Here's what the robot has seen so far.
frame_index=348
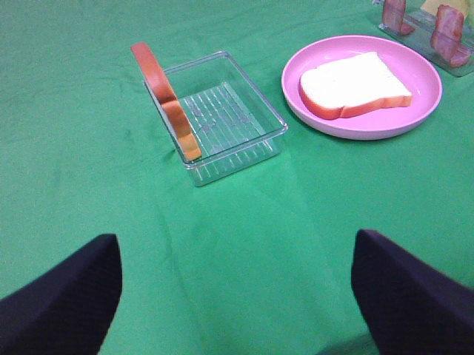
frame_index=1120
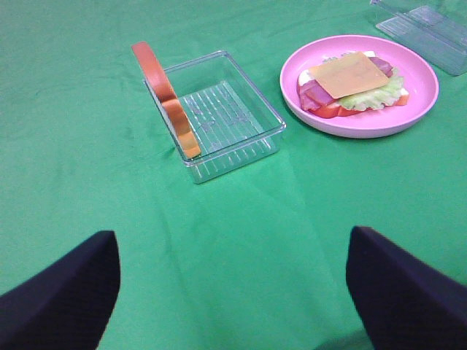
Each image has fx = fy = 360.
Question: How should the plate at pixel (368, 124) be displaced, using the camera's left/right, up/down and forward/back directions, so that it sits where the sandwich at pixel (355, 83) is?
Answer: Left: 0.015 m, then up: 0.056 m, then forward: 0.007 m.

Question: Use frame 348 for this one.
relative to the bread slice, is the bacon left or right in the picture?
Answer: Right.

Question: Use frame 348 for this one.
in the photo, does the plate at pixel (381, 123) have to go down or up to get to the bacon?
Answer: Up.

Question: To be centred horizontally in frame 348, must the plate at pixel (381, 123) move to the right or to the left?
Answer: Left.

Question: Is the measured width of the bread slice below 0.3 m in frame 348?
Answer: Yes.

